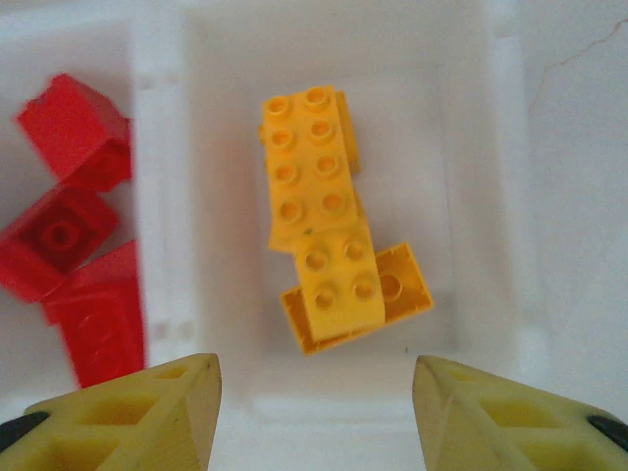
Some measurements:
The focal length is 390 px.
farther item, the surface at (517, 48) vs the surface at (420, 61) ... surface at (420, 61)
the surface at (453, 284) minus the surface at (188, 40) depth (cm) ... 5.2
the surface at (191, 160) distance from lens (cm) ... 13.3
Euclidean distance the surface at (517, 48) to the surface at (191, 160) (cm) ... 11.0
the surface at (234, 258) camera depth (cm) ... 16.4
the surface at (268, 226) z-depth (cm) ... 20.3
the surface at (420, 61) ↔ the surface at (234, 258) distance (cm) ... 13.0
